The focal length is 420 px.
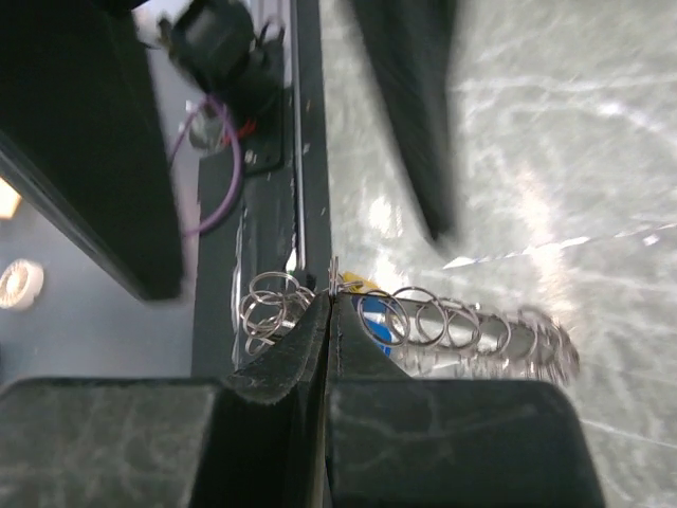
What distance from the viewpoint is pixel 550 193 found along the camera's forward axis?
346mm

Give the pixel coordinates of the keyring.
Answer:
(441, 320)

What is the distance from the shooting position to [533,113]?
1.232 ft

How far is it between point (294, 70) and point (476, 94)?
0.231m

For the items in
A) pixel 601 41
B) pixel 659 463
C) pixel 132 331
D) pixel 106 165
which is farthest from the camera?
pixel 132 331

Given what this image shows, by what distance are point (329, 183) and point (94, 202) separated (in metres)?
0.358

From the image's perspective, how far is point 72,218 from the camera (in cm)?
7.8

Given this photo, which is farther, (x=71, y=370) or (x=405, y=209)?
(x=71, y=370)

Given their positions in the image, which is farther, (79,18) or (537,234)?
(537,234)

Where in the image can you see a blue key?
(382, 329)

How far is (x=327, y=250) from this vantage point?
16.05 inches

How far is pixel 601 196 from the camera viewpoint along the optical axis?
330 millimetres

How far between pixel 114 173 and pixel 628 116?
39.5 cm

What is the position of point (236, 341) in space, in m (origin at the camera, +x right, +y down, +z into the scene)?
(-0.106, 0.086, 0.400)

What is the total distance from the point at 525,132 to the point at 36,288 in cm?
60.3

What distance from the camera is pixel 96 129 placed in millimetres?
85

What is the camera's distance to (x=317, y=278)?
0.399 metres

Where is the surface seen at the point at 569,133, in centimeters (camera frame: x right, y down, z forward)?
(19.3, -10.2, 35.7)

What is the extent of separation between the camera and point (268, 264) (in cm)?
42.1
